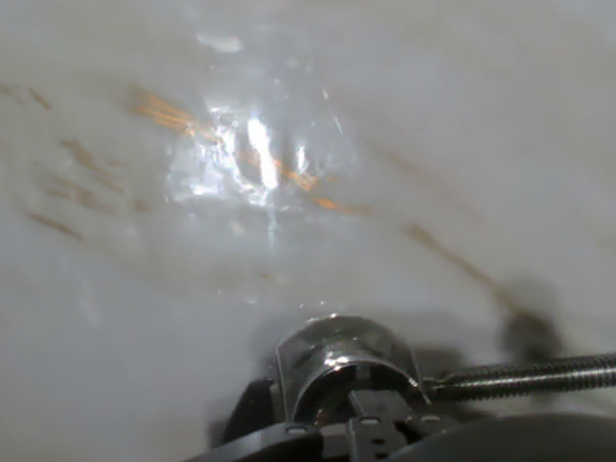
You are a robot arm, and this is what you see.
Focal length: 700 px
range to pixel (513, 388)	0.334 m
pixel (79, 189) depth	0.337 m
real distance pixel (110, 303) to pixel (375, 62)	0.176 m
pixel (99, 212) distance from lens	0.337 m
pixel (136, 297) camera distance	0.337 m
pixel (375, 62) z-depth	0.347 m
